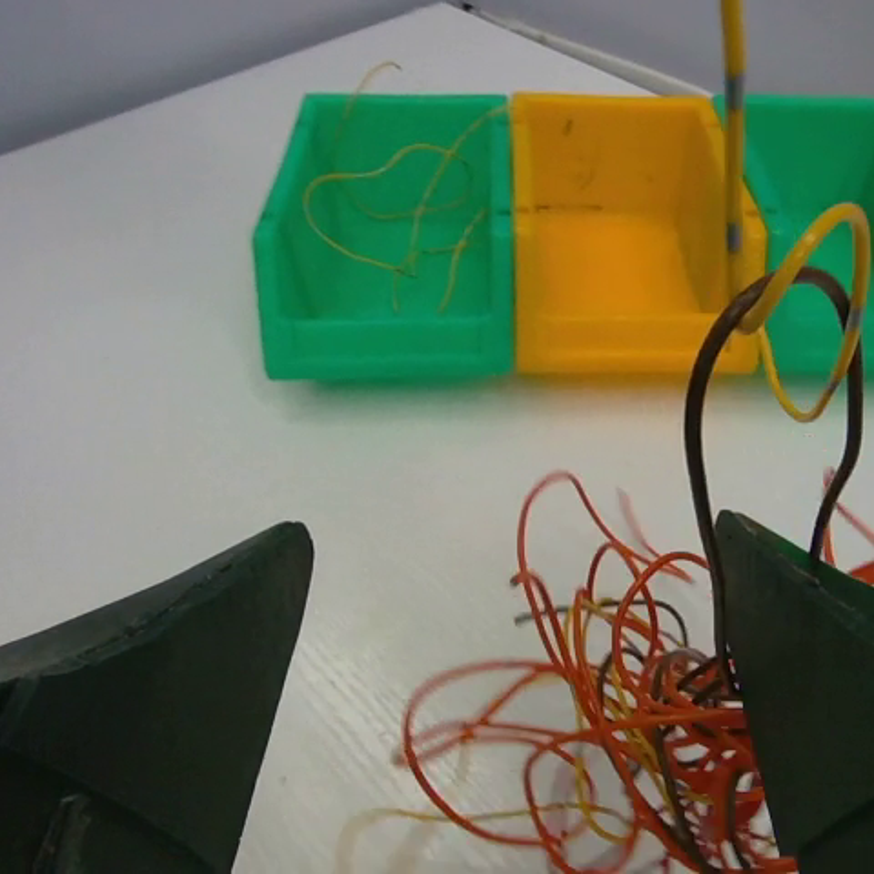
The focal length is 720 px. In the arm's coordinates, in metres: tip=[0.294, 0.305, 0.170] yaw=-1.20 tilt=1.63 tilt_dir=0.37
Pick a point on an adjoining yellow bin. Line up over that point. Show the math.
Adjoining yellow bin: pixel (618, 177)
Where the gripper would land: (514, 779)
Error right in the picture ≈ 0.060 m
Error up in the picture ≈ 0.346 m
Picture right, in the arm's axes = (cos(yaw), sin(yaw)) = (cos(-1.20), sin(-1.20)) = (0.362, -0.932)
Picture up, in the arm's axes = (-sin(yaw), cos(yaw)) = (0.932, 0.362)
Move = error right · picture right + error up · picture up = 0.060 · (0.362, -0.932) + 0.346 · (0.932, 0.362) = (0.344, 0.069) m
Goal = tip + move = (0.294, 0.305) + (0.344, 0.069) = (0.638, 0.374) m
Length of the move = √(0.344² + 0.069²) = 0.351 m
Lined up to begin with (within 0.02 m)? 0.351 ≥ 0.02, so no
